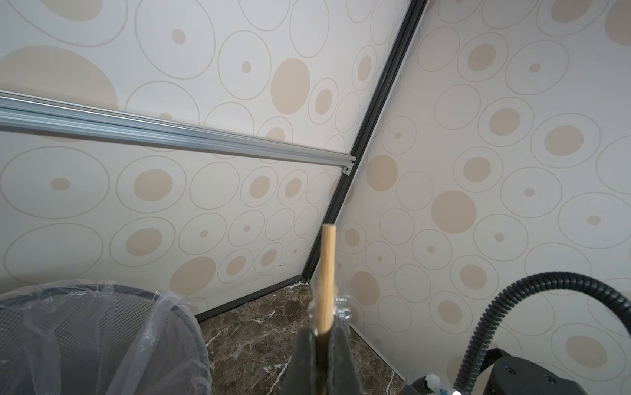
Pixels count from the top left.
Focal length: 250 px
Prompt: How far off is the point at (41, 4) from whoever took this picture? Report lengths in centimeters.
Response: 26.7 cm

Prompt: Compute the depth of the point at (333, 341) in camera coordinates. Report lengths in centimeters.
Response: 8.3 cm

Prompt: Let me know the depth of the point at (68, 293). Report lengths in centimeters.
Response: 27.4 cm

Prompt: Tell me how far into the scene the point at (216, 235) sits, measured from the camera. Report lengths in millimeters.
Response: 580 mm

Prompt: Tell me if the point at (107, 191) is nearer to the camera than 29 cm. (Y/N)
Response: N

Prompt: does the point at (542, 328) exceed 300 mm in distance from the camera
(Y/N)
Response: Y

